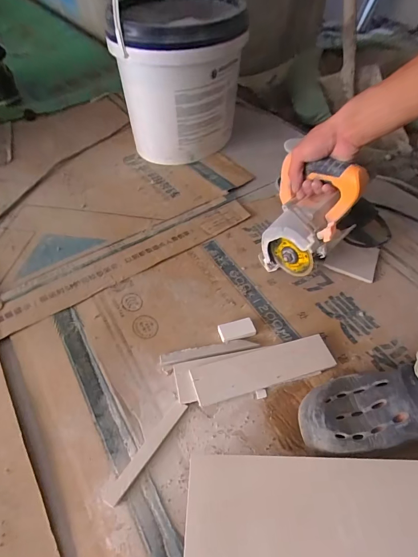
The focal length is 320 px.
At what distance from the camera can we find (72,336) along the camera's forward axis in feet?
1.840

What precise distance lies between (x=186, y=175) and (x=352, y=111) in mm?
511

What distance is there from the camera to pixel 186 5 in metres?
0.879

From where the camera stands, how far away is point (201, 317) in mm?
594

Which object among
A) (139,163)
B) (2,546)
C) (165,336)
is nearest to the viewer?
(2,546)

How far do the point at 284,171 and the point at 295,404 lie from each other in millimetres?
396

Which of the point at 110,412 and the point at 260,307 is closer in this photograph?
the point at 110,412

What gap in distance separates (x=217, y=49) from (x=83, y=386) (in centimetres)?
77.8

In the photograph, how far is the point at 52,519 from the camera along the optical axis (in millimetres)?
380

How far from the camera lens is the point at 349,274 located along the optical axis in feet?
2.211

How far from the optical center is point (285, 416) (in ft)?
1.547

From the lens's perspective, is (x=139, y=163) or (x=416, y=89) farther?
(x=139, y=163)

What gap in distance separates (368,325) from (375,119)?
333mm

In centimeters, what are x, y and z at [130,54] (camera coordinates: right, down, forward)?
(-16.2, -45.8, 76.2)

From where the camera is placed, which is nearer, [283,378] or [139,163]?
[283,378]

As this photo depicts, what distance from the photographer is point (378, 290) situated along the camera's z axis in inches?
25.69

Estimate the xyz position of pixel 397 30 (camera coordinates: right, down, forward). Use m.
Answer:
(1.118, -1.424, 2.085)

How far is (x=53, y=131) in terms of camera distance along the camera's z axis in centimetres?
103.5

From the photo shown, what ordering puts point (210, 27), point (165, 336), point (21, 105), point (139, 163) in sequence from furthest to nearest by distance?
point (21, 105)
point (139, 163)
point (210, 27)
point (165, 336)

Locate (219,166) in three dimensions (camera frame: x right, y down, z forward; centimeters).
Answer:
(3.1, -28.9, 92.5)

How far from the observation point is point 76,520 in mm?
378

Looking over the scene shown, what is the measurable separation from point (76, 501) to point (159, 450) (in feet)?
0.392

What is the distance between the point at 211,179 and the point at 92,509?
30.42 inches
